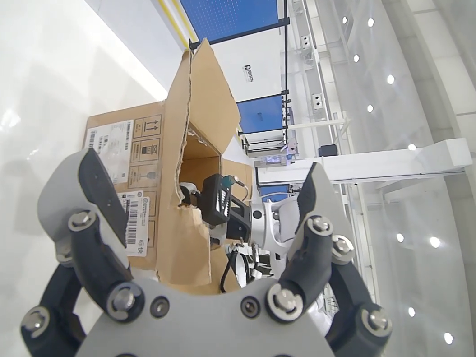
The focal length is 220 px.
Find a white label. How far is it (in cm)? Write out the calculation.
Pixel: (134, 202)
Edge pixels: (133, 191), (142, 256)
Span in pixels = sqrt((142 - 133)^2 + (256 - 191)^2) = 66 px
Physical span ≈ 8.5 cm
Depth = focal length * physical span / span in pixels = 220 * 8.5 / 66 = 28.3 cm
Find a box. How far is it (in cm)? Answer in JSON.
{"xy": [150, 147], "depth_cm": 30.0}
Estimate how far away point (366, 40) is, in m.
7.176
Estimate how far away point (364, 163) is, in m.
6.106
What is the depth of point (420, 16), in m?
5.586
